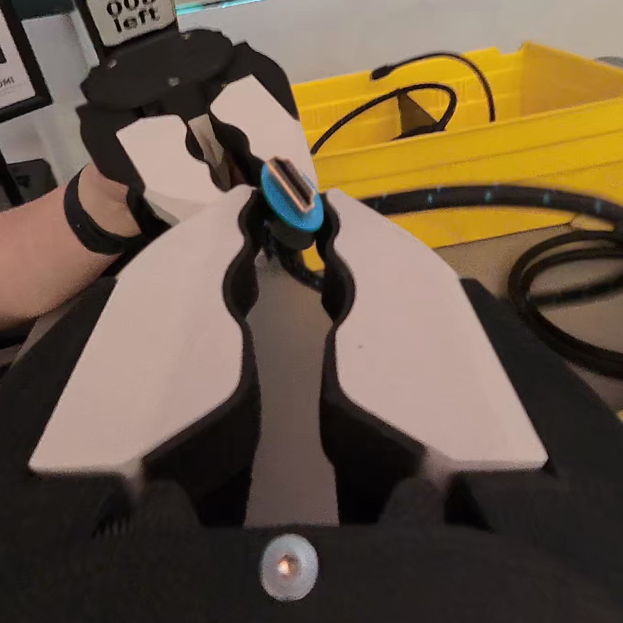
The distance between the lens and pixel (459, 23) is 262.9 centimeters.
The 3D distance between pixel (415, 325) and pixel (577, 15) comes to 349.7 centimeters.
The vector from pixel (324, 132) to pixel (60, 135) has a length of 257.7 centimeters.
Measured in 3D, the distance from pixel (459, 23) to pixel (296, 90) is 273.0 centimeters.
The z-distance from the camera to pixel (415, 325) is 8.7 centimeters.
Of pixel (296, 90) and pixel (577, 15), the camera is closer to pixel (296, 90).
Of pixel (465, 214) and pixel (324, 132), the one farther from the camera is pixel (324, 132).
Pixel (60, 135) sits 254.6 centimeters from the camera.
